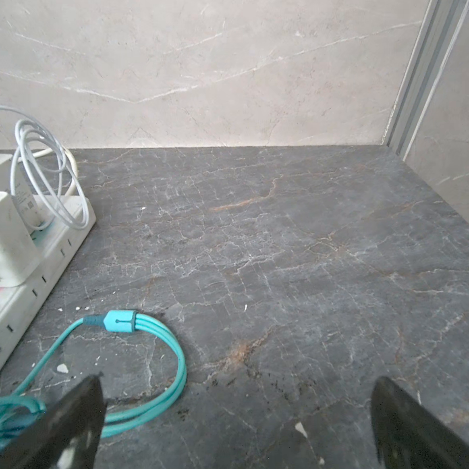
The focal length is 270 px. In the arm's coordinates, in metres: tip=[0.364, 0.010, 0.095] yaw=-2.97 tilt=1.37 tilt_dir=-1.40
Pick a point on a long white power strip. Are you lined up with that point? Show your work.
Long white power strip: pixel (7, 325)
Where the gripper would land if lowered vertically: (240, 463)
Error right in the image ≈ -0.160 m
Error up in the image ≈ 0.064 m
Image right, in the arm's axes = (cos(yaw), sin(yaw)) = (cos(-2.97), sin(-2.97)) = (-0.985, -0.171)
Image up, in the arm's axes = (-sin(yaw), cos(yaw)) = (0.171, -0.985)
Move = error right · image right + error up · image up = -0.160 · (-0.985, -0.171) + 0.064 · (0.171, -0.985) = (0.169, -0.036) m
Goal = tip + move = (0.364, 0.010) + (0.169, -0.036) = (0.533, -0.026) m
Distance to move = √(0.169² + (-0.036)²) = 0.173 m
Lined up (within 0.02 m)? 0.173 ≥ 0.02, so no
